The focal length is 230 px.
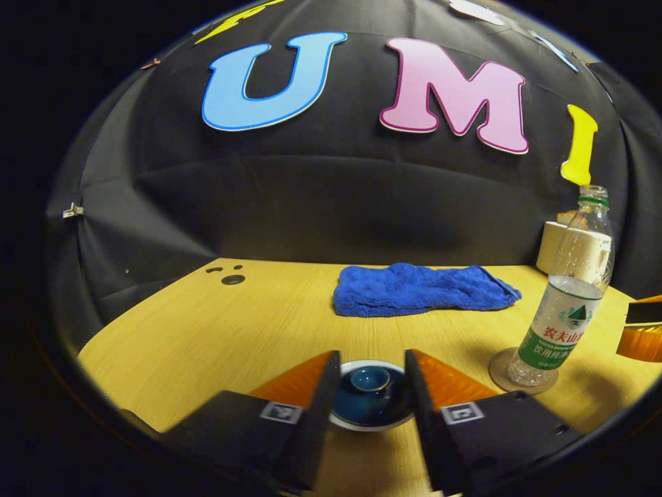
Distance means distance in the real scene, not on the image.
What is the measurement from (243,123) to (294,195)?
224 mm

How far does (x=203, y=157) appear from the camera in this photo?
42.3cm

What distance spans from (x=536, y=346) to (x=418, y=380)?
14.2cm

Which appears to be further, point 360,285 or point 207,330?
point 360,285

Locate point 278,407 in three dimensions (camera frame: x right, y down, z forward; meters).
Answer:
(-0.026, 0.071, 0.066)

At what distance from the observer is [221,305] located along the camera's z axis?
0.358 meters

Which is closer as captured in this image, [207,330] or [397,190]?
[207,330]

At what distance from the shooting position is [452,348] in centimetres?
22.4

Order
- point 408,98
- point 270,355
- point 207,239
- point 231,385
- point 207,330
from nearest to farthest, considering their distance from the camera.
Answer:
1. point 231,385
2. point 270,355
3. point 207,330
4. point 408,98
5. point 207,239

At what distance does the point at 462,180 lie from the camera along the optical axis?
0.404m

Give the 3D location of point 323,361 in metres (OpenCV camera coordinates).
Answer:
(-0.008, 0.079, 0.124)

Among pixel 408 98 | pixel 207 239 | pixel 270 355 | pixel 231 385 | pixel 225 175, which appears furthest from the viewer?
pixel 207 239

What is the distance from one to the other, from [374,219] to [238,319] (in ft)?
1.161

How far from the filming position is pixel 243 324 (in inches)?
11.88

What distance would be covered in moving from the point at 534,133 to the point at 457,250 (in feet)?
1.410

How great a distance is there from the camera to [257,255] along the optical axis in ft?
1.903

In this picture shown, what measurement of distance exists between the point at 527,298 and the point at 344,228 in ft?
1.453

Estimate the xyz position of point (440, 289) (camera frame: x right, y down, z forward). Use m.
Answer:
(0.194, 0.084, 0.360)

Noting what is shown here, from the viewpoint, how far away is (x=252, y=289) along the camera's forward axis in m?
0.434

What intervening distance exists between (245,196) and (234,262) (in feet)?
0.743

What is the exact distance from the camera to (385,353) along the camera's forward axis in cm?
23.5

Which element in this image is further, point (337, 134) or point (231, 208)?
point (231, 208)

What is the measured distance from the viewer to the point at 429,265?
53.0cm
